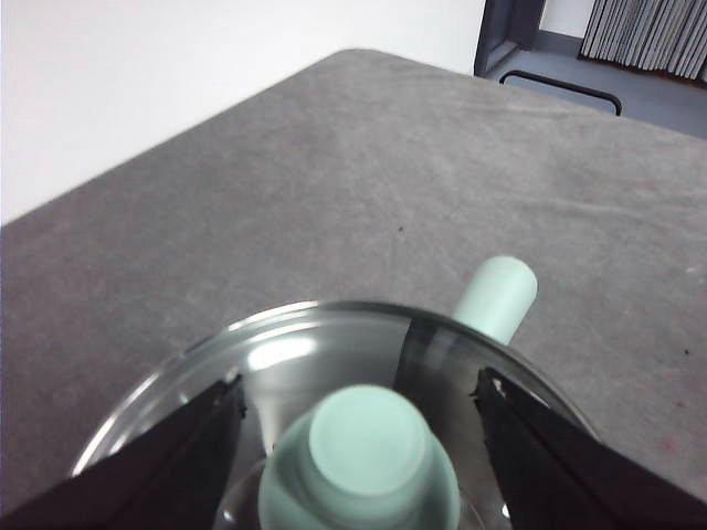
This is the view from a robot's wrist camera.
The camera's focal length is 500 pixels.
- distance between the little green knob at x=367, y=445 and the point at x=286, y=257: 32.6cm.
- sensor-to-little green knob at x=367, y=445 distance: 10.9cm.
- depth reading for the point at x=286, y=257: 42.5cm.
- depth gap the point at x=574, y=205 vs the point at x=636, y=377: 14.9cm.
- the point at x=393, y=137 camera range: 58.6cm.
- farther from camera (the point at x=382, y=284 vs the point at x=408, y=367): The point at x=382, y=284.
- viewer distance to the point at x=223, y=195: 48.4cm.
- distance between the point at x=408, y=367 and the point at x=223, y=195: 34.2cm.
